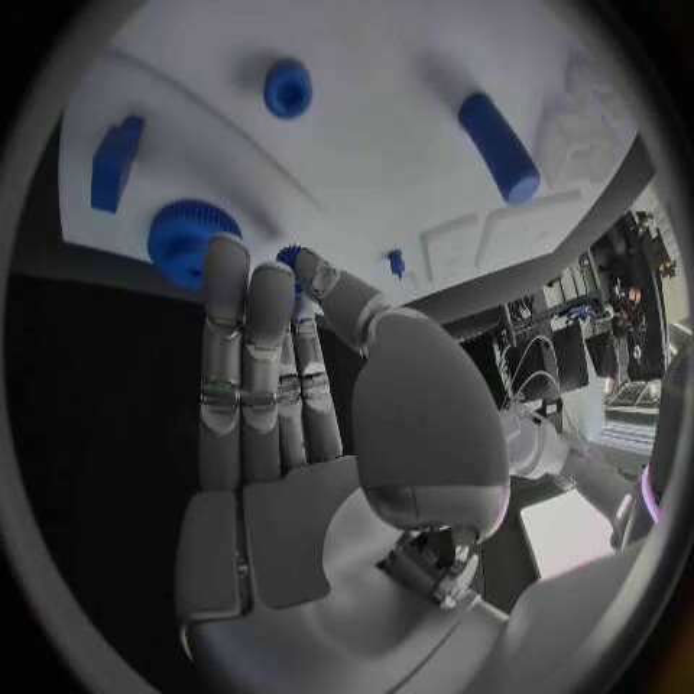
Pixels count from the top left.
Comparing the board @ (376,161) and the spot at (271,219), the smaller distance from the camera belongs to the board @ (376,161).
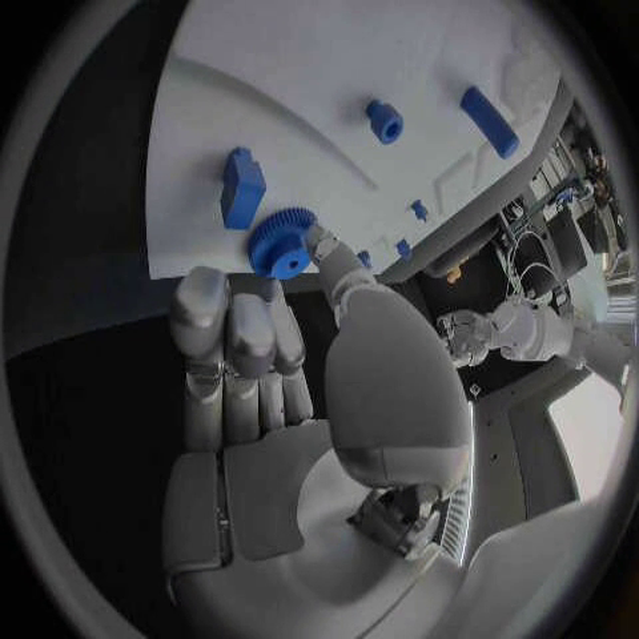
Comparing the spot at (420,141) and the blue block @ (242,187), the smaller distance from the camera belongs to the blue block @ (242,187).
